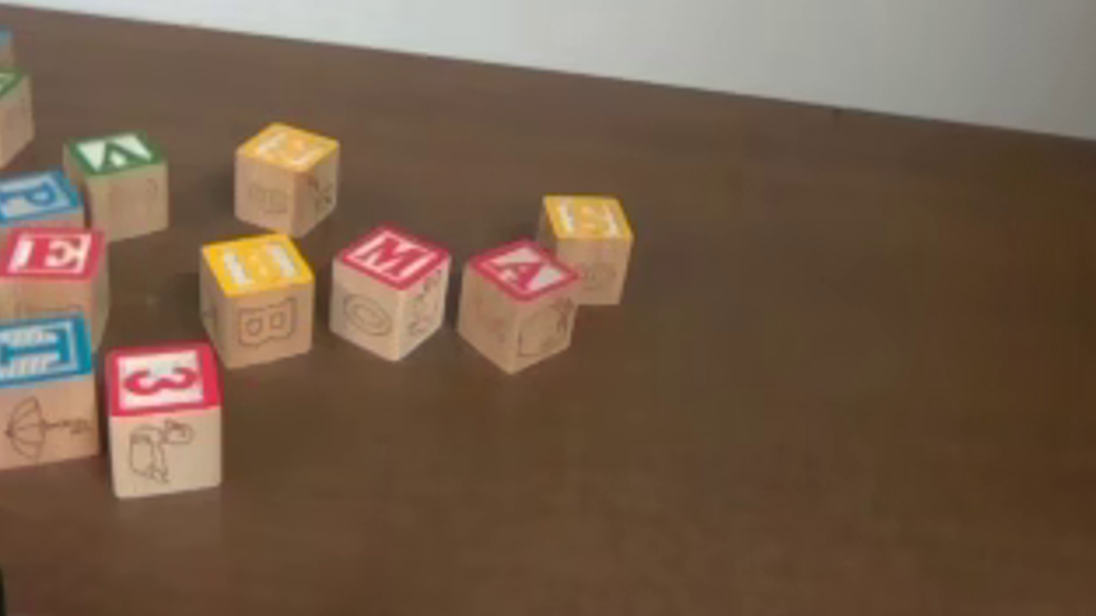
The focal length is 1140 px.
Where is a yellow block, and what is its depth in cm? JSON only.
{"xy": [253, 264], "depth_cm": 38.3}
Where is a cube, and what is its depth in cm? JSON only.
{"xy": [162, 383], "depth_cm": 32.3}
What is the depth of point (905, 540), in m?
0.353
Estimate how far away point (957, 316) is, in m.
0.474
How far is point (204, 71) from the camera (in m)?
0.577
